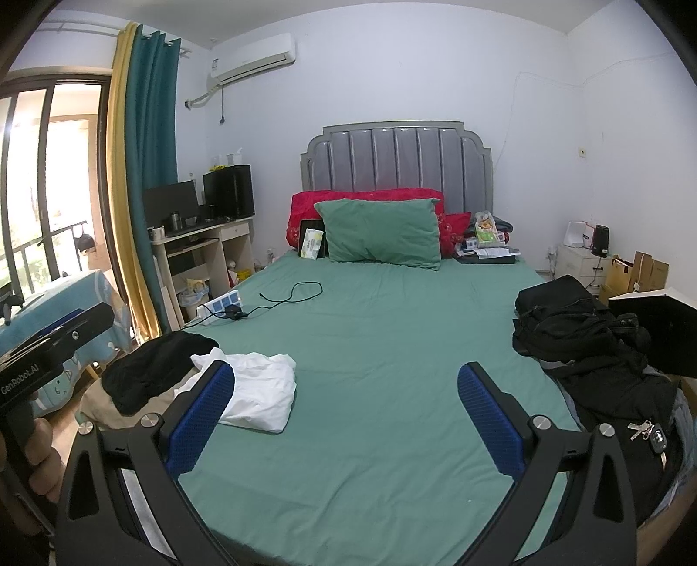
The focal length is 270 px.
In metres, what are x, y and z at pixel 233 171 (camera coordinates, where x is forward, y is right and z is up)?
(1.880, -0.924, 0.953)

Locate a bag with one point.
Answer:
(579, 338)

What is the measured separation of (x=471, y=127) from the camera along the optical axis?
165.1 cm

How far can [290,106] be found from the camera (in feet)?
6.120

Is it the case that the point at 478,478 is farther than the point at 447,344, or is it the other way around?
the point at 447,344

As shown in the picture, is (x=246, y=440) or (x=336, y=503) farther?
(x=246, y=440)

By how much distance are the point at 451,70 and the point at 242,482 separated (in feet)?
8.447

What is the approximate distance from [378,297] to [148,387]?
2.783 feet

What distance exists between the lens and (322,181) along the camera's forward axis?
2036 mm

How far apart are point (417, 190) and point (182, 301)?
183.3cm

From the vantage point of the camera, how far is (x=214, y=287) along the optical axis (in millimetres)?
2110

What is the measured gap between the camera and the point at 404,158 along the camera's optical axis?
1827mm

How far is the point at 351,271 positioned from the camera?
1.384 metres

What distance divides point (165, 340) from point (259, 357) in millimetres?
332

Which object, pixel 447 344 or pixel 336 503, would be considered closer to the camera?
pixel 336 503

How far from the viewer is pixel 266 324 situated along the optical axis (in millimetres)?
905

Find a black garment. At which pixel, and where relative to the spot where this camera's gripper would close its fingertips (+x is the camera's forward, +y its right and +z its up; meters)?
[151,369], offset (0.397, -0.499, -0.165)

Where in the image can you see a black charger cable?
(233, 312)

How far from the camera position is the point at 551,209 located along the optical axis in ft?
5.635

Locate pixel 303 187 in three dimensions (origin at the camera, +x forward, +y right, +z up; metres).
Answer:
(2.095, -0.372, 0.844)

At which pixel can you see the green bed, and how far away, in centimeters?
(383, 348), 73.1 centimeters

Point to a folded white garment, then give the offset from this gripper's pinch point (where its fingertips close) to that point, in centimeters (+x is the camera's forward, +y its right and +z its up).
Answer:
(257, 392), offset (38.8, -19.3, -18.1)
